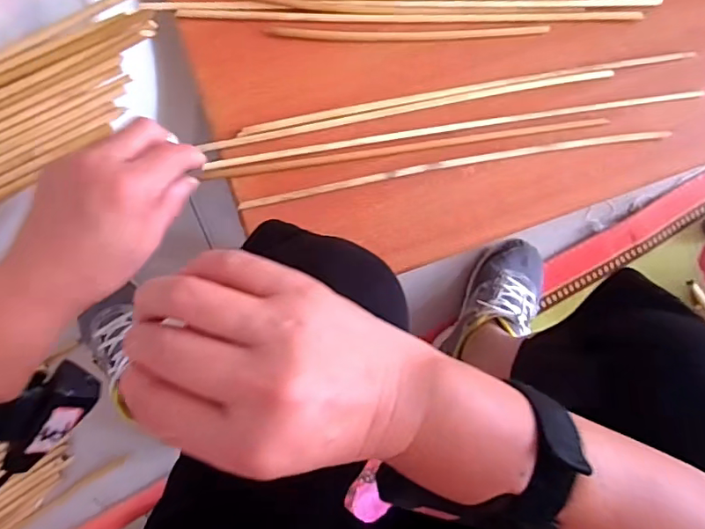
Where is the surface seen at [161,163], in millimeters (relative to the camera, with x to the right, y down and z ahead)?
(-115, -61, 296)

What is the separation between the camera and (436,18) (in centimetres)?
51.7

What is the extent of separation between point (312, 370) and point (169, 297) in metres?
0.059

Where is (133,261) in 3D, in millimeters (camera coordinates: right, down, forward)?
(-129, -2, 292)

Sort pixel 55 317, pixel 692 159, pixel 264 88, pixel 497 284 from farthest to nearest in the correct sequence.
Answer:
pixel 497 284, pixel 692 159, pixel 264 88, pixel 55 317

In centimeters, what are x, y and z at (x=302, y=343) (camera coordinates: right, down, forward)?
(-1.9, 2.9, 19.1)

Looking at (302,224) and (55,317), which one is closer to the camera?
(55,317)

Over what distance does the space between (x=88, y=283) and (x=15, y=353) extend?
0.053m

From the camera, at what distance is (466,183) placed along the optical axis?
1.755ft

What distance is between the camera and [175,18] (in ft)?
1.536

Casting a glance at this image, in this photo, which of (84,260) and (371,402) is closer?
(371,402)

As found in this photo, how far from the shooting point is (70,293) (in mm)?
273

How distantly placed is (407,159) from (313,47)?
145 millimetres

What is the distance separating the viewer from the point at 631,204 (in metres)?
0.851

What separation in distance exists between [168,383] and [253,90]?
0.370 metres

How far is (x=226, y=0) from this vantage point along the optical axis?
18.84 inches

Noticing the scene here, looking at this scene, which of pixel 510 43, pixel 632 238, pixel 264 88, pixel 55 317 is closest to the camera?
pixel 55 317

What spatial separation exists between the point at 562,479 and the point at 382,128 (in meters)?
0.358

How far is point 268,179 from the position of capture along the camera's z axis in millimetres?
494

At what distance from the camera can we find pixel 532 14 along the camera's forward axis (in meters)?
0.547

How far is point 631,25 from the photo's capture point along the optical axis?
1.905 ft

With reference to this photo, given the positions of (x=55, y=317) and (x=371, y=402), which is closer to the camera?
(x=371, y=402)

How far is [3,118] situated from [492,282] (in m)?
0.606
